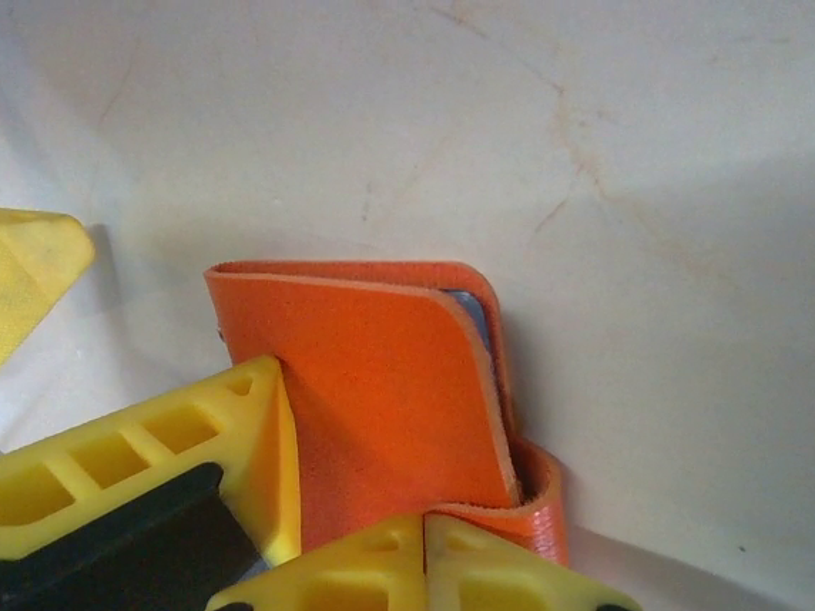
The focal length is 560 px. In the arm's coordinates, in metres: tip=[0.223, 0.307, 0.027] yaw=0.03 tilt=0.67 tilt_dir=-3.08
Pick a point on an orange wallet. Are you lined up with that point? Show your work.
Orange wallet: pixel (399, 392)
Spot straight below the gripper: (480, 488)
Offset right in the picture ≈ -0.010 m
Offset up in the picture ≈ 0.023 m
Picture right, in the arm's axes = (cos(yaw), sin(yaw)) = (cos(0.03), sin(0.03)) = (1.000, 0.030)
Picture up, in the arm's axes = (-sin(yaw), cos(yaw)) = (-0.030, 1.000)
Move = offset right * picture right + offset up * picture up = -0.010 * (1.000, 0.030) + 0.023 * (-0.030, 1.000) = (-0.011, 0.023) m
Target = tip + move = (0.223, 0.307) + (-0.011, 0.023) = (0.212, 0.330) m
Distance to move = sqrt((-0.011)^2 + 0.023^2) = 0.025 m
Lined up (within 0.02 m)? 0.025 >= 0.02, so no
